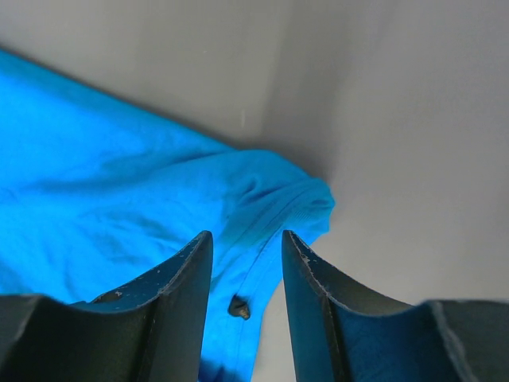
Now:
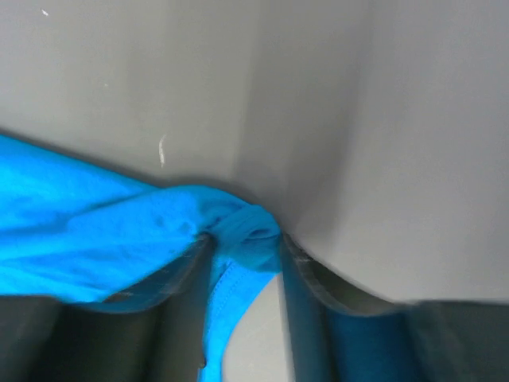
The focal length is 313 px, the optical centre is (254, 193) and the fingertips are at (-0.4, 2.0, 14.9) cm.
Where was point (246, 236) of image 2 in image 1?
[306, 204]
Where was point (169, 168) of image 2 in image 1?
[246, 132]
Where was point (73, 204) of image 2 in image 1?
[155, 158]
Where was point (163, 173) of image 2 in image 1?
[241, 137]
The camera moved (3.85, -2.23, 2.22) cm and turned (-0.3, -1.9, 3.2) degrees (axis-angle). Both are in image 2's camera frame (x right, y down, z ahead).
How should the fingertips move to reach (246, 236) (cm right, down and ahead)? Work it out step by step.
Same point in image 1: (306, 204)
Lens distortion: small
Without the rotation = (306, 204) rotated by (0.3, 1.9, -3.2) degrees = (317, 199)
Parallax in x = 317 − 246 = 71 px
Pixels from centre = 317 − 254 = 63 px
Depth = (focal length × move right − pixels from centre × move ahead) ÷ parallax = (313 × 3.85 − 63 × 2.22) ÷ 71 = (1205.05 − 139.86) ÷ 71 = 1065.19 ÷ 71 = 15.0 cm
Right of the camera = (x − centre x) × depth ÷ focal length = (246 − 254) × 15.0 ÷ 313 = -0.4 cm
Down from the camera = (y − centre y) × depth ÷ focal length = (236 − 193) × 15.0 ÷ 313 = 2.1 cm
Offset = (right, down, depth) − fingertips = (-0.4, 2.1, 15.0) − (-0.4, 2.0, 14.9) = (0.0, 0.1, 0.1) cm
Between the fingers? yes
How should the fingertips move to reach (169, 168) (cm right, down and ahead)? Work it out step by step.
Same point in image 1: (246, 132)
Lens distortion: small
Without the rotation = (246, 132) rotated by (0.3, 1.9, -3.2) degrees = (253, 131)
Parallax in x = 253 − 169 = 84 px
Pixels from centre = 253 − 254 = -1 px
Depth = (focal length × move right − pixels from centre × move ahead) ÷ parallax = (313 × 3.85 − (-1) × 2.22) ÷ 84 = (1205.05 − (-2.22)) ÷ 84 = 1207.27 ÷ 84 = 14.4 cm
Right of the camera = (x − centre x) × depth ÷ focal length = (169 − 254) × 14.4 ÷ 313 = -3.9 cm
Down from the camera = (y − centre y) × depth ÷ focal length = (168 − 193) × 14.4 ÷ 313 = -1.2 cm
Offset = (right, down, depth) − fingertips = (-3.9, -1.2, 14.4) − (-0.4, 2.0, 14.9) = (-3.5, -3.2, -0.5) cm
Between the fingers? no
